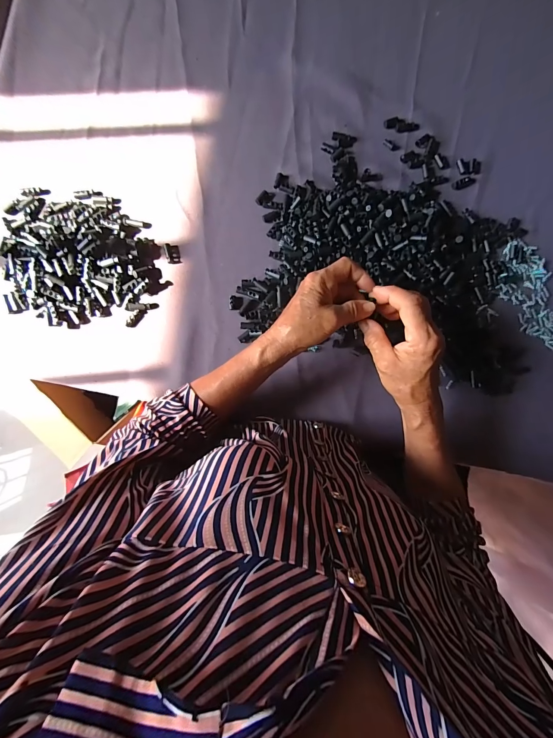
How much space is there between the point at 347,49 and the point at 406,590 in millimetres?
619

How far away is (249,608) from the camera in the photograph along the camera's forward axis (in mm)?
162

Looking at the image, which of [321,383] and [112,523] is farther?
[321,383]

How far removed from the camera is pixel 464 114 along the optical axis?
445mm

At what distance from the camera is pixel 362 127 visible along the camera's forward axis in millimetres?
425

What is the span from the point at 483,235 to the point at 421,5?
0.334 m

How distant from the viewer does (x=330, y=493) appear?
0.262 metres

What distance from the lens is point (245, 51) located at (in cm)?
42.3

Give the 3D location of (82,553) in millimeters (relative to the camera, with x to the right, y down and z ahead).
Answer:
(-113, 108, 187)

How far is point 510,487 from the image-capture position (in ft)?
1.992

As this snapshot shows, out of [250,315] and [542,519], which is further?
[542,519]

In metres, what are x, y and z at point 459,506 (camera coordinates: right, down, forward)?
(0.203, 0.153, 0.355)

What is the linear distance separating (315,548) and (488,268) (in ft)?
1.418

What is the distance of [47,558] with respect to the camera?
184 millimetres

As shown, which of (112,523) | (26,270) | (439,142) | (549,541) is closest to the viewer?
(112,523)

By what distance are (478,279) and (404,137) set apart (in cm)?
21.7

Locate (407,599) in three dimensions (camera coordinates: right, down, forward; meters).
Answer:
(0.081, 0.143, 0.198)

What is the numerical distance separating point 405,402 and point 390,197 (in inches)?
10.71

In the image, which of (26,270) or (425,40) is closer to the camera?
(26,270)

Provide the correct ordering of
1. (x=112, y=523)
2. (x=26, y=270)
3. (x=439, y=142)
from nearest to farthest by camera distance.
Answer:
(x=112, y=523), (x=26, y=270), (x=439, y=142)

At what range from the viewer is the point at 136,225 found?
403mm

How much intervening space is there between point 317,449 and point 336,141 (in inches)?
15.60

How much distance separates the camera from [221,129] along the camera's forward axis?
0.417 metres
